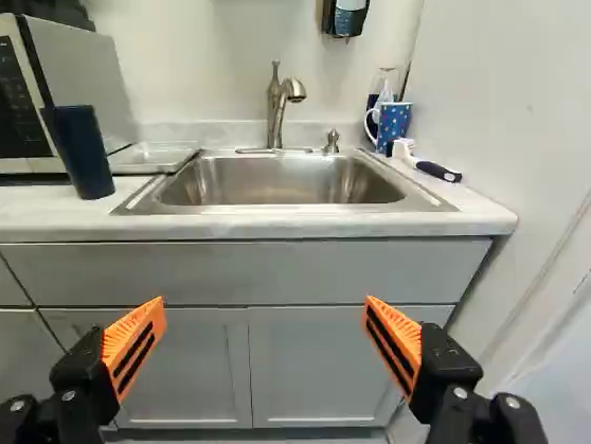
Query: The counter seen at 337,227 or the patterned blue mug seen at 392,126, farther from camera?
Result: the patterned blue mug
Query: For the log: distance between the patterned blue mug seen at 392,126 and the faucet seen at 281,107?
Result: 34.7 centimetres
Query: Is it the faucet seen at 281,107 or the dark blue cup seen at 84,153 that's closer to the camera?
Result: the dark blue cup
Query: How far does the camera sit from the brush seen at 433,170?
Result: 61.5 centimetres
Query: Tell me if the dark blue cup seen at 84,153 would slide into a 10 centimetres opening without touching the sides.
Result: yes
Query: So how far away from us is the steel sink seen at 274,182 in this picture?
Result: 86.7 centimetres
